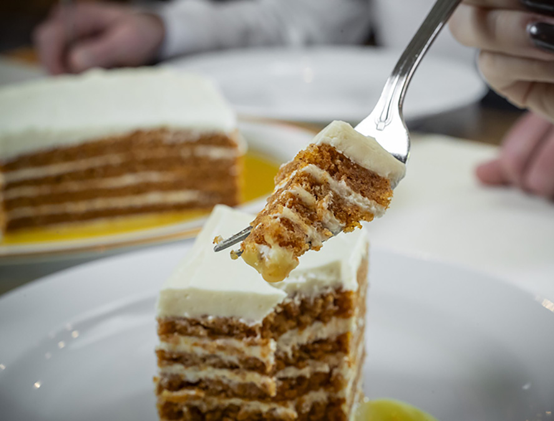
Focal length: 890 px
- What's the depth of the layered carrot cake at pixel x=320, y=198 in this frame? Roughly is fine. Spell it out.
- Thirty-three centimetres.
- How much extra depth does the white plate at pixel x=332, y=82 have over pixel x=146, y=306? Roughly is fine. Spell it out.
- Twenty-seven centimetres.
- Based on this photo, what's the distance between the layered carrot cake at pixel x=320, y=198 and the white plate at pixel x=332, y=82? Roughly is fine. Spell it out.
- Thirty-seven centimetres.
